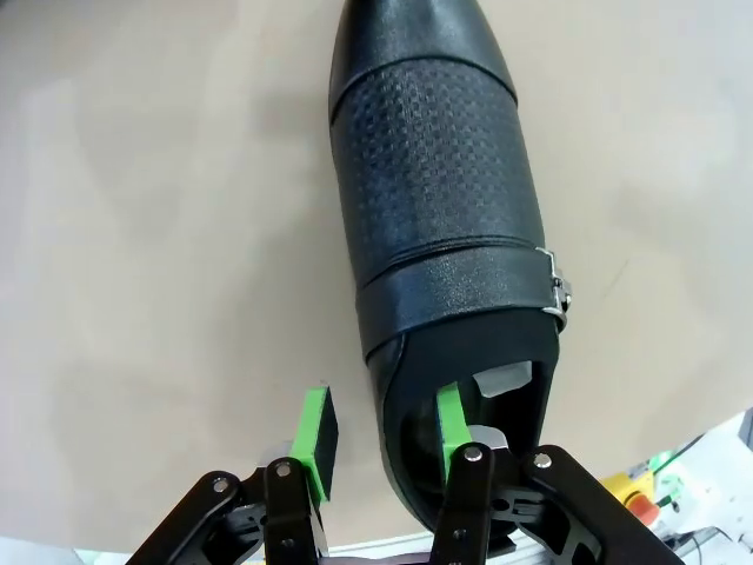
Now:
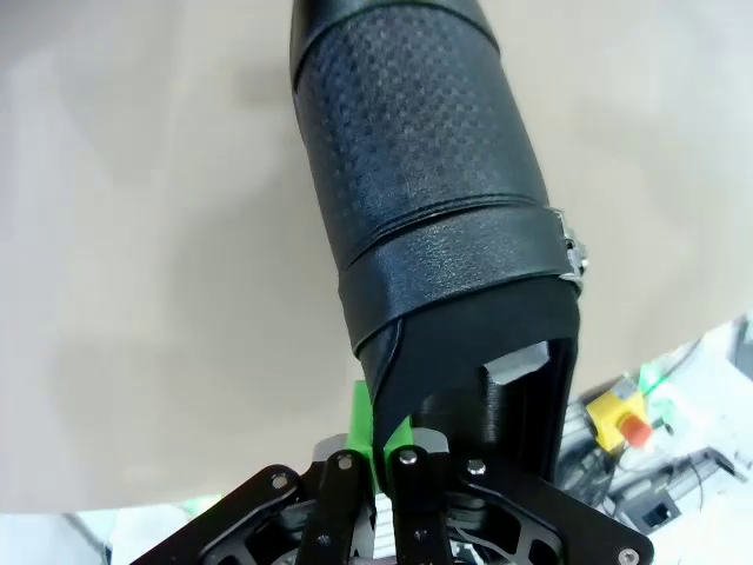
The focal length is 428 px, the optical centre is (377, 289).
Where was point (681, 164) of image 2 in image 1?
[718, 251]
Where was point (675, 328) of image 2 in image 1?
[694, 416]
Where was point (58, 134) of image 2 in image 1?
[64, 175]
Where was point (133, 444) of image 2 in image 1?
[125, 497]
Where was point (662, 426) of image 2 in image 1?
[669, 504]
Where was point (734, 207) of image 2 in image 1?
out of view
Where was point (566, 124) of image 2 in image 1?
[608, 209]
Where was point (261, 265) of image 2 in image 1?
[272, 341]
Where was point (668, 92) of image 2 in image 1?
[713, 175]
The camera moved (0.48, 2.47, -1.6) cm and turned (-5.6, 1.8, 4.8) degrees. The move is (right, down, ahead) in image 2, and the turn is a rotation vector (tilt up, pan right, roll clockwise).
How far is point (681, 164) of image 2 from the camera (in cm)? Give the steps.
In image 1: (718, 251)
Lens distortion: too large to triangulate
Estimated depth ~ 26.8 cm
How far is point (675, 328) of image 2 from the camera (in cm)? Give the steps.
In image 1: (694, 416)
Lens distortion: too large to triangulate
Estimated depth ~ 33.8 cm
